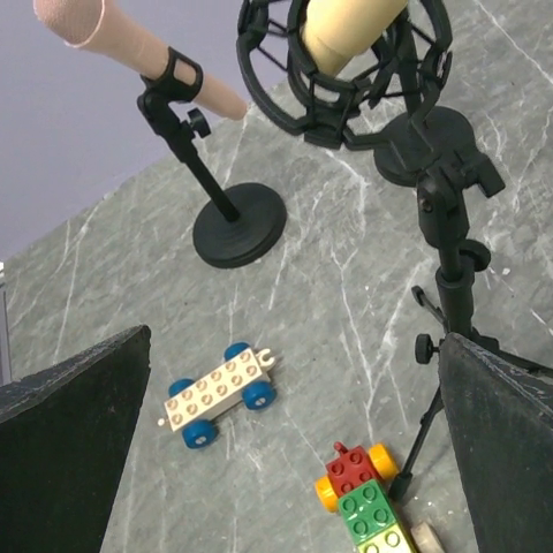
To be in line with the round-base desk stand at pixel 237,225, the fingertips should slide eighty-four millimetres to the left.
The gripper's remaining advance to be level with the round-base desk stand at pixel 237,225 is three hundred twenty-three millimetres.
